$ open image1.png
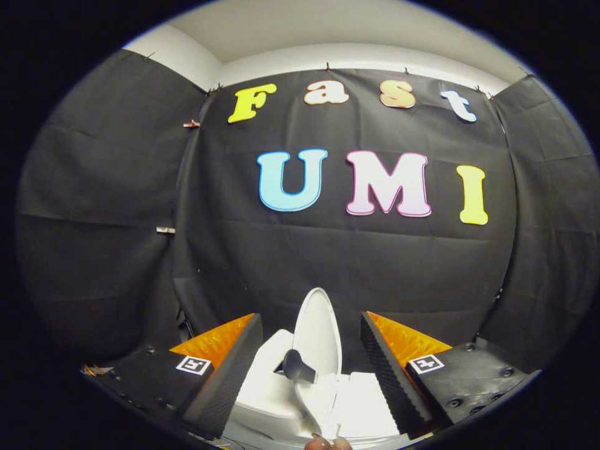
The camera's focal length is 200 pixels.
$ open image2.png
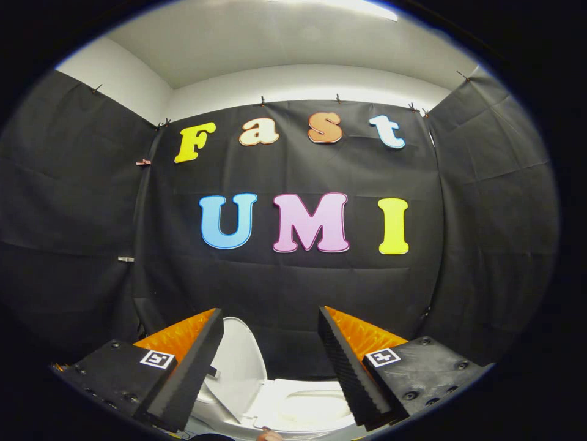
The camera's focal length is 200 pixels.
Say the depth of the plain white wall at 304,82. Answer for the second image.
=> From where the picture was taken, the plain white wall at 304,82 is about 1.310 meters away.
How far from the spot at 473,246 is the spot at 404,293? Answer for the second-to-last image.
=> The spot at 404,293 and the spot at 473,246 sit about 0.386 meters from each other.
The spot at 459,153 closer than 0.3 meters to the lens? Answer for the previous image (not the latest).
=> No.
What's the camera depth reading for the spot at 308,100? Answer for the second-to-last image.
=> As far as I can tell, the spot at 308,100 is 0.923 meters from the camera.
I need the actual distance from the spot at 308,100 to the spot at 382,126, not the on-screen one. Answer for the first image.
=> As the crow flies, the spot at 308,100 to the spot at 382,126 is 0.436 meters.
